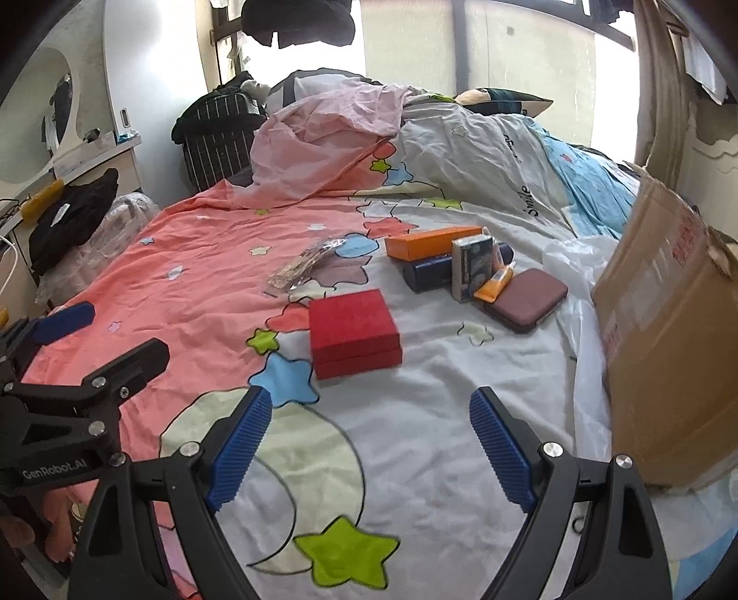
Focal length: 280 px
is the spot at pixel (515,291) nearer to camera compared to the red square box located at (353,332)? No.
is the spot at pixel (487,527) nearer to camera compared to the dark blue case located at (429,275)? Yes.
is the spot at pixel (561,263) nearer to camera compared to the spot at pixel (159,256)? Yes.
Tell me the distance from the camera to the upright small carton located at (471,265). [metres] 0.261 meters.
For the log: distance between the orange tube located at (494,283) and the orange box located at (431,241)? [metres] 0.080 meters.
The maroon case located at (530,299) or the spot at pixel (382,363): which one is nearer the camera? The spot at pixel (382,363).
